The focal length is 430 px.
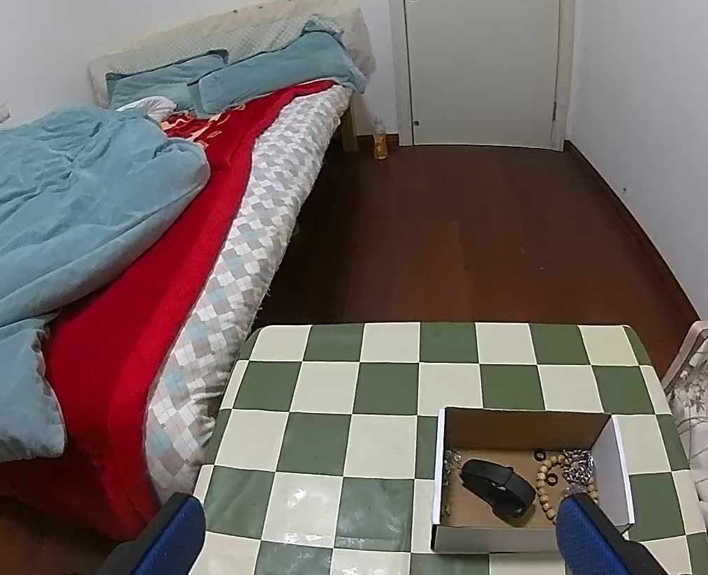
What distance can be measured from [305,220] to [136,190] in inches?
40.61

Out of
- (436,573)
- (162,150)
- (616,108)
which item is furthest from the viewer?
(616,108)

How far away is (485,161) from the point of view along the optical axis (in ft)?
6.952

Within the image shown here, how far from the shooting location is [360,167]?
216.8 centimetres

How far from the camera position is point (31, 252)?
1.947 feet

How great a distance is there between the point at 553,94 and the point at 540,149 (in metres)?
0.358

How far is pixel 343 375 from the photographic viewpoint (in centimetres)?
52.7

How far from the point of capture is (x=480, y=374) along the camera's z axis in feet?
1.653

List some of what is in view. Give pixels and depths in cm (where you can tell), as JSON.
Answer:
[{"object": "open cardboard box", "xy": [618, 466], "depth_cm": 31.9}, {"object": "wooden bead bracelet", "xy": [545, 479]}, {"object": "bed", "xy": [96, 259], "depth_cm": 64.9}, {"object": "closed white door", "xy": [480, 21], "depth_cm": 184.0}, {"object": "black band", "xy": [499, 486]}]

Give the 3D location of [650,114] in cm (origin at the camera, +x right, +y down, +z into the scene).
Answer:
(107.2, -71.8, 123.7)

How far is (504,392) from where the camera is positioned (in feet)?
1.569

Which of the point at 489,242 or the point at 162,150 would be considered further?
the point at 489,242

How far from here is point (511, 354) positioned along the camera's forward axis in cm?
52.4

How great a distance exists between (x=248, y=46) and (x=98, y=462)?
2.108 metres

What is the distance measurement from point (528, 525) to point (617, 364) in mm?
267

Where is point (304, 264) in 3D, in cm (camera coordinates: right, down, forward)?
(-17.7, -8.3, 152.2)

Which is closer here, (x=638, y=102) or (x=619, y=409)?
(x=619, y=409)

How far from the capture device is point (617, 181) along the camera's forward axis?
1.613 metres
